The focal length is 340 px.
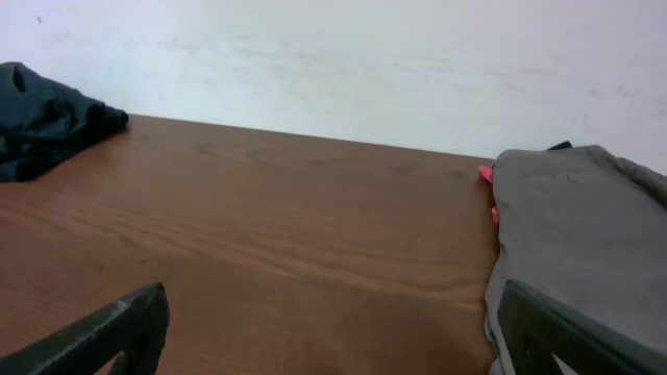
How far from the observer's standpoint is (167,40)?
0.597 meters

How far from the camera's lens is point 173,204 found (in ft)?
1.386

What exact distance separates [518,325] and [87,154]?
62.2 centimetres

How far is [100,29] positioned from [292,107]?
38.0 cm

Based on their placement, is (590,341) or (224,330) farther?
(224,330)

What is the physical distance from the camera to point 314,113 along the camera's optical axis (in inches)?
24.06

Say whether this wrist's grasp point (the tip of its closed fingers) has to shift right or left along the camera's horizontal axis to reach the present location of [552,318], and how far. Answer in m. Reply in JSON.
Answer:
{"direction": "right", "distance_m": 0.047}

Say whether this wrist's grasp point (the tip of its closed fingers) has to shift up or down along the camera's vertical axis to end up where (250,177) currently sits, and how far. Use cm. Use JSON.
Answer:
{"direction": "up", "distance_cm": 4.7}

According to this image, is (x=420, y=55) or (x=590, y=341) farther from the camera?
(x=420, y=55)

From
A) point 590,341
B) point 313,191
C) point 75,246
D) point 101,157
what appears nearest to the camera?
point 590,341

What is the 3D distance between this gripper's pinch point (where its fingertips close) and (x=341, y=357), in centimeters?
19.2

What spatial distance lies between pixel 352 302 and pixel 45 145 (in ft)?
1.645

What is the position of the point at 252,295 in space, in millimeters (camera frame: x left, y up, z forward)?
(71, -100, 308)

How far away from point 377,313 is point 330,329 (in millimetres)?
45

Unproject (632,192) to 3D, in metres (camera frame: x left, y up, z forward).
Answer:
(-0.388, -0.008, 0.430)

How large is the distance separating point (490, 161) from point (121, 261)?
0.552 metres

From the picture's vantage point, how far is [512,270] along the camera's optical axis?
1.032ft

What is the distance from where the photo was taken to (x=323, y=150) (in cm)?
58.4

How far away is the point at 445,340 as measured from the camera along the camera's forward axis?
10.91 inches

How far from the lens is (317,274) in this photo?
1.095ft

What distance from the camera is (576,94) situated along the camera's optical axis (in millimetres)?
519

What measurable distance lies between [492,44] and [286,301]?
0.473 m

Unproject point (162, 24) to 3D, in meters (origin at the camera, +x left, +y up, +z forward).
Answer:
(0.294, 0.282, 0.586)

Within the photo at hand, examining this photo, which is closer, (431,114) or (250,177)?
(250,177)

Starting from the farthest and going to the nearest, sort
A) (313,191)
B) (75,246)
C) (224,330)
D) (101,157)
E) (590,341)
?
(101,157)
(313,191)
(75,246)
(224,330)
(590,341)

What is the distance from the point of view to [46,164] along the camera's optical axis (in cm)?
47.4

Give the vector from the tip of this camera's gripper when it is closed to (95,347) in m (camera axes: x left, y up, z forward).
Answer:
(0.048, 0.002, -0.027)
